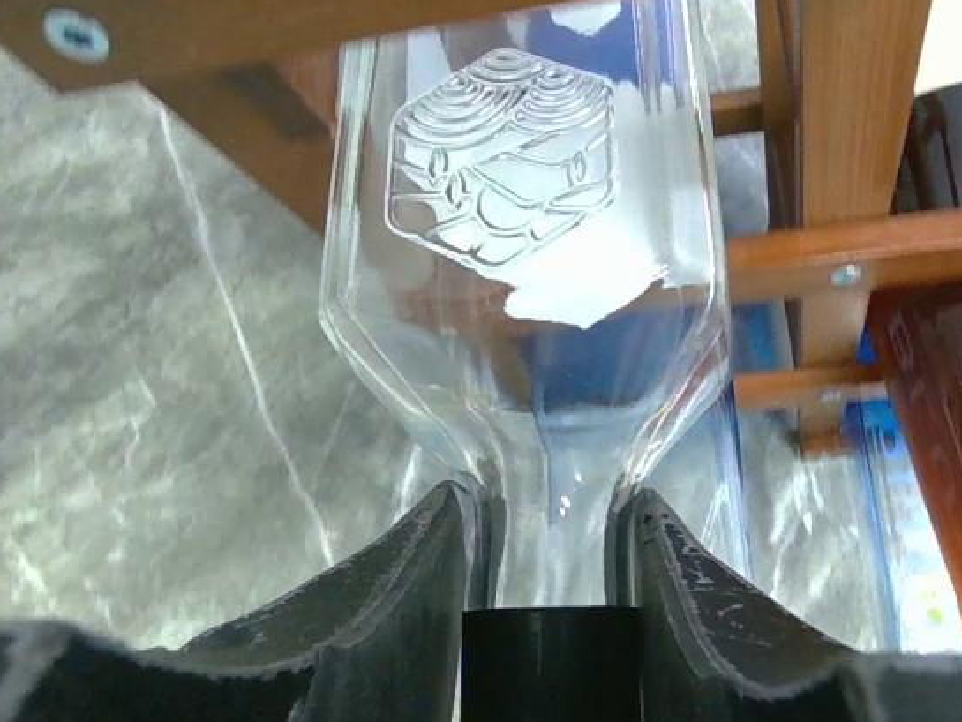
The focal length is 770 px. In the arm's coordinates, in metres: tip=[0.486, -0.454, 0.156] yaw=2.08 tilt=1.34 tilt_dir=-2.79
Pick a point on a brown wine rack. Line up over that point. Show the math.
Brown wine rack: pixel (226, 46)
Spot straight below the gripper: (554, 501)
Offset right in the picture ~ -0.074 m
Offset up in the picture ~ 0.042 m
Picture right, in the arm's axes = (cos(yaw), sin(yaw)) = (cos(2.08), sin(2.08)) = (-0.487, 0.873)
Picture up, in the arm's axes = (-sin(yaw), cos(yaw)) = (-0.873, -0.487)
Move = offset right * picture right + offset up * picture up = -0.074 * (-0.487, 0.873) + 0.042 * (-0.873, -0.487) = (-0.001, -0.085) m
Target = tip + move = (0.486, -0.454) + (-0.001, -0.085) = (0.485, -0.539) m
Length of the move = sqrt((-0.001)**2 + (-0.085)**2) = 0.085 m
Lined up before moving (within 0.02 m)? 0.085 >= 0.02, so no
